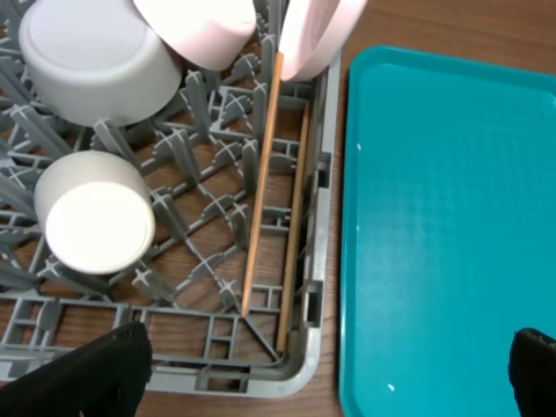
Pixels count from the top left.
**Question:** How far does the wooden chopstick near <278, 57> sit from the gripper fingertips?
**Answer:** I'd put it at 0.302 m.

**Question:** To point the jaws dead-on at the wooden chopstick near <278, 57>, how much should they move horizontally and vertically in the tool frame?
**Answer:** Go 0.049 m to the left and 0.047 m up.

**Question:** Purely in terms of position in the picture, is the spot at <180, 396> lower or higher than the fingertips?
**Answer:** The spot at <180, 396> is lower in the picture.

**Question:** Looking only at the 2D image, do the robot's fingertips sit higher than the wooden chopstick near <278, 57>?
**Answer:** No.

